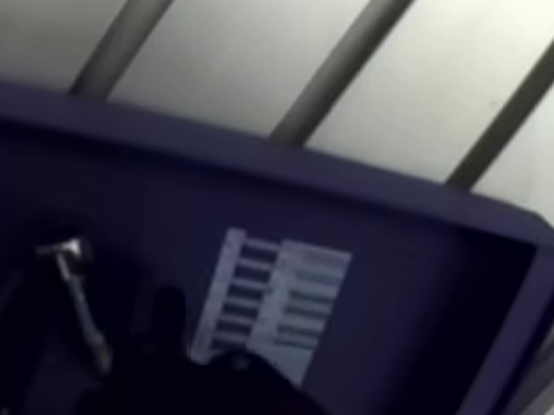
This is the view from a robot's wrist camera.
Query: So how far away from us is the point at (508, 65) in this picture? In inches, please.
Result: ~7.1 in
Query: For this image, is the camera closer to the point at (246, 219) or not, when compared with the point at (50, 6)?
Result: nope
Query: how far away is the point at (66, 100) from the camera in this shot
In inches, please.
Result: ~6.2 in
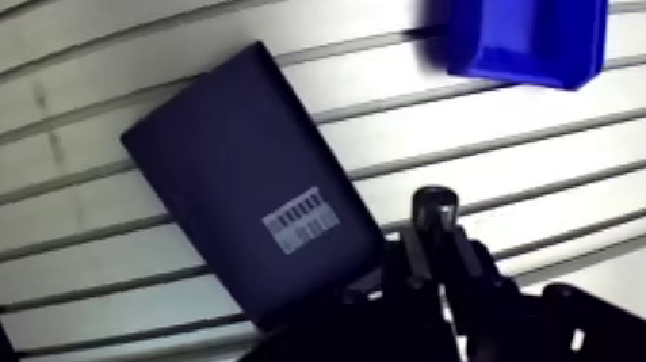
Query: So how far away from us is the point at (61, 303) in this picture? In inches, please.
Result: ~16.3 in
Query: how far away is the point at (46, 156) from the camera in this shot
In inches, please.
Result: ~15.2 in
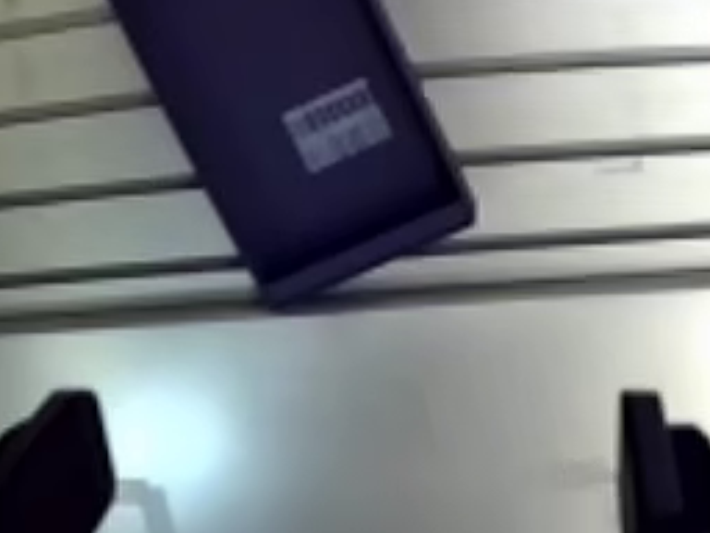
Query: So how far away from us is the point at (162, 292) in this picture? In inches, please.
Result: ~24.8 in
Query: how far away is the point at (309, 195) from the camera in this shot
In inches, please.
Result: ~23.1 in
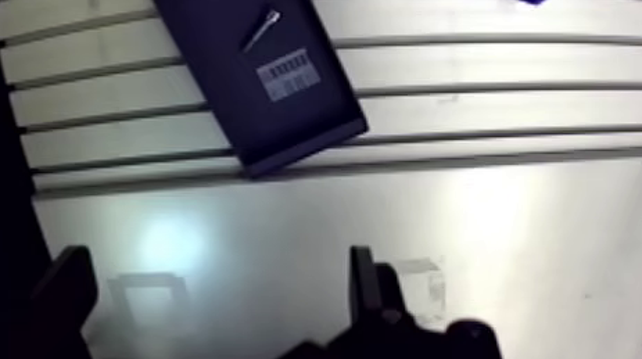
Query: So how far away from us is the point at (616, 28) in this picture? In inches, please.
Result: ~18.7 in
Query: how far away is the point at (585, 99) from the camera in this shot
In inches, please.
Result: ~20.0 in
